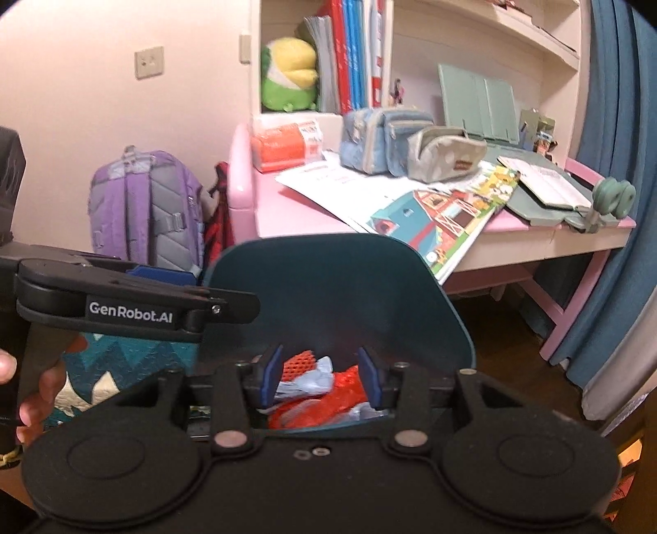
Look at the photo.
How much distance separates the camera from the point at (293, 46), in centimeters? Reply in plain English.
Answer:
Seen from the camera, the point at (293, 46) lies at a depth of 52.2 centimeters.
dist the point at (272, 181) to the point at (396, 87), in centimeters? Reply in plain English.
Answer:
The direct distance between the point at (272, 181) and the point at (396, 87) works out to 43.3 centimeters.
Find the real distance, not the image one, between the point at (556, 270) and the point at (481, 296). [centimeters] Reply in plain English.
Answer:
The point at (556, 270) and the point at (481, 296) sit about 43.2 centimeters from each other.
Depth to the point at (481, 296), please. [centimeters] Reply in plain English.
Answer:
The point at (481, 296) is at a depth of 136.7 centimeters.
From the camera's point of view, is the point at (272, 181) more than 100 centimeters away? (Y/N)
Answer:
N
